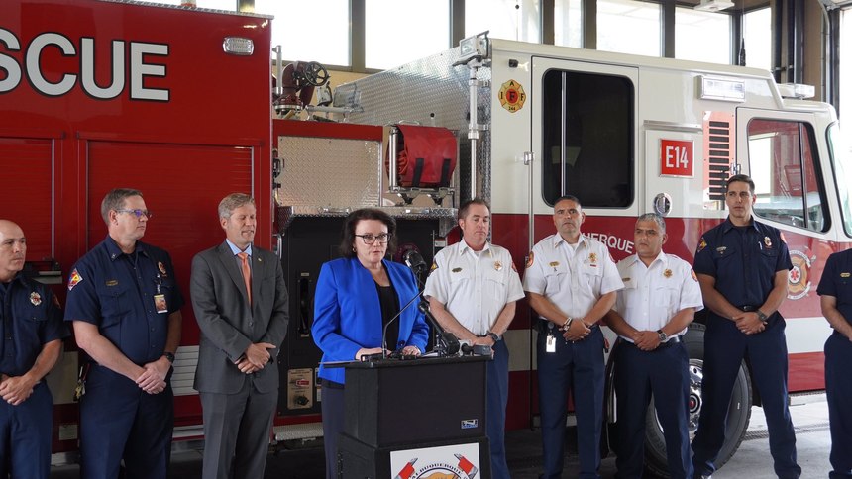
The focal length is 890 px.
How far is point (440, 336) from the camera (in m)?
3.270
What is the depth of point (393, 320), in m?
3.170
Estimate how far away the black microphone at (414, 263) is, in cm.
523.0
